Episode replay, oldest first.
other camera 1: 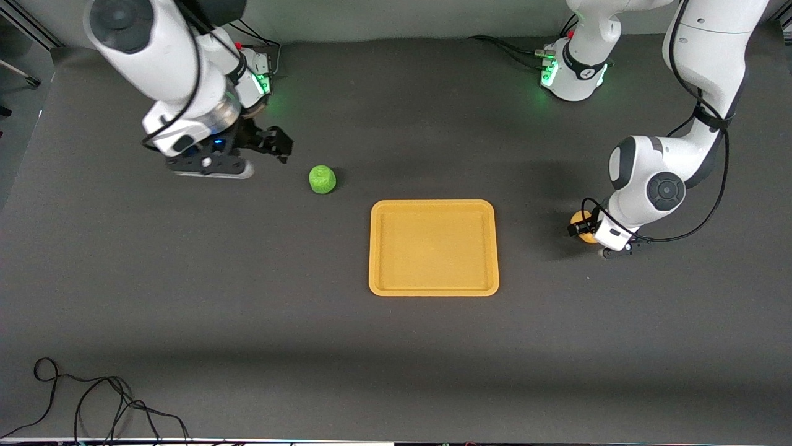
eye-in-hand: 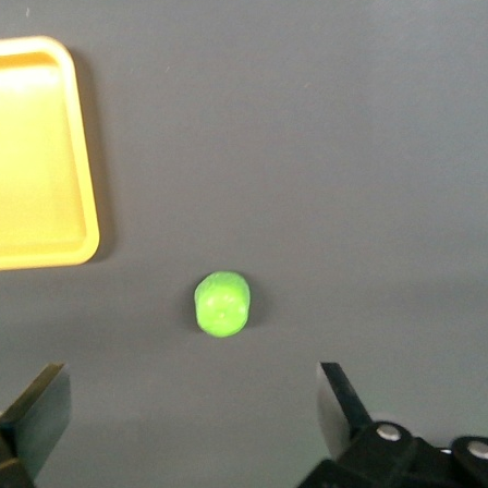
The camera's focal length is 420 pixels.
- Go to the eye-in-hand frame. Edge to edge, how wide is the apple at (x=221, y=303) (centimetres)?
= 6.7
